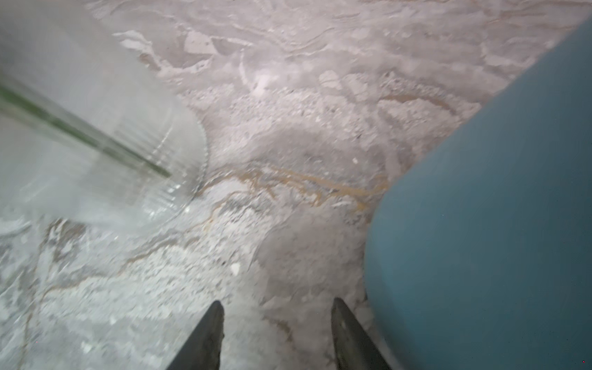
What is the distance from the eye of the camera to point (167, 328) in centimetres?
12.0

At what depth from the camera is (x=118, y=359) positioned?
119 mm

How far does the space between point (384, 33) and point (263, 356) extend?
0.623ft

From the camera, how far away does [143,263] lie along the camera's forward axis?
0.433ft

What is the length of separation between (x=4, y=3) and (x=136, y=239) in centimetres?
11.5

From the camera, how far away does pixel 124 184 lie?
10.0 centimetres

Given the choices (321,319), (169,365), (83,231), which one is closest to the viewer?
(169,365)

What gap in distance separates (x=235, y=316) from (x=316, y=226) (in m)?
0.06

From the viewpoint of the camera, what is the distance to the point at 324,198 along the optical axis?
130 millimetres

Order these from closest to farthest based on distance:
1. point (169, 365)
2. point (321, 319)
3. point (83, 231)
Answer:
point (169, 365) → point (321, 319) → point (83, 231)

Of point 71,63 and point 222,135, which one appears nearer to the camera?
point 71,63

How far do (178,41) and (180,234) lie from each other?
0.487 ft

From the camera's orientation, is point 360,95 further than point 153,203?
Yes

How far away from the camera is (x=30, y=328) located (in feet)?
0.42

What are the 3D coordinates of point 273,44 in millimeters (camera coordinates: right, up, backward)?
(-18, 95, -166)

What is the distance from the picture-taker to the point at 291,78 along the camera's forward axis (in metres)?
0.15

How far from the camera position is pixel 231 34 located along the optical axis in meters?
0.17

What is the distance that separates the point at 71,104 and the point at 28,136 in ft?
0.05

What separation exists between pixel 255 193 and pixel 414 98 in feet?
0.35

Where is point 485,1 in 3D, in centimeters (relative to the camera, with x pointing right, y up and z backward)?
(11.7, 10.7, -15.3)

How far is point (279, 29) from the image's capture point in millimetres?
169

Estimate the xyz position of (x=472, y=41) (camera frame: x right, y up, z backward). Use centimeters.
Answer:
(10.4, 8.0, -14.6)

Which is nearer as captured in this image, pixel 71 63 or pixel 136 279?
pixel 71 63
